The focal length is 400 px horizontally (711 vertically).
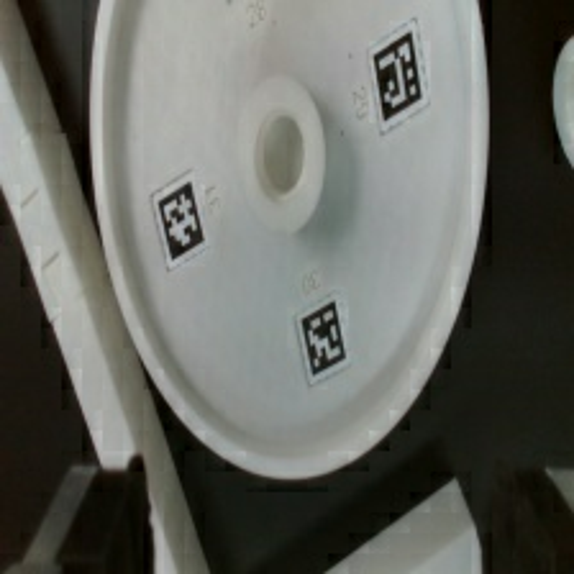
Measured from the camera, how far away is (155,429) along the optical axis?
0.235m

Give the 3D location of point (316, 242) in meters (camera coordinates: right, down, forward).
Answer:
(0.014, -0.012, 0.222)

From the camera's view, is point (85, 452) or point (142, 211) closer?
point (142, 211)

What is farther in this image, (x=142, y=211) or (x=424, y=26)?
(x=142, y=211)

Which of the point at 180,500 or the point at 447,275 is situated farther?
the point at 180,500

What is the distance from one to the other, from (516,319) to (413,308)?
5.8cm

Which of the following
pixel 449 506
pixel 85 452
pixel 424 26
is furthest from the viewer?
pixel 85 452

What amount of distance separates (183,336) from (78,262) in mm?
58

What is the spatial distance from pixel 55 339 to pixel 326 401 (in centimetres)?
16.2

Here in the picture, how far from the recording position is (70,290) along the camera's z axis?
0.211m

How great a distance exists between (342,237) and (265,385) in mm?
65

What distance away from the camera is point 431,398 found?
0.767 ft

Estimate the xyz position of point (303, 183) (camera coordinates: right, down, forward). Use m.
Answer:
(0.006, -0.027, 0.198)

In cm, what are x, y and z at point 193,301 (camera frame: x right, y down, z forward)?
(-5.6, 0.6, 23.1)

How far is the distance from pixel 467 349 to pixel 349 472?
0.078 meters

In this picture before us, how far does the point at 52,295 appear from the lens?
0.211m

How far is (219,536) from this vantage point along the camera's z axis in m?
0.251

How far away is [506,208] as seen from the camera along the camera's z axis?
219mm

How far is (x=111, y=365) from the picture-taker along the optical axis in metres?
0.218

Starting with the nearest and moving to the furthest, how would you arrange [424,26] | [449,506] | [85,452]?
[424,26] < [449,506] < [85,452]

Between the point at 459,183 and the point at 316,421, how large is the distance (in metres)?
0.107

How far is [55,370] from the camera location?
0.798 ft

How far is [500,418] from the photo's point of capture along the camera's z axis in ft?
0.765
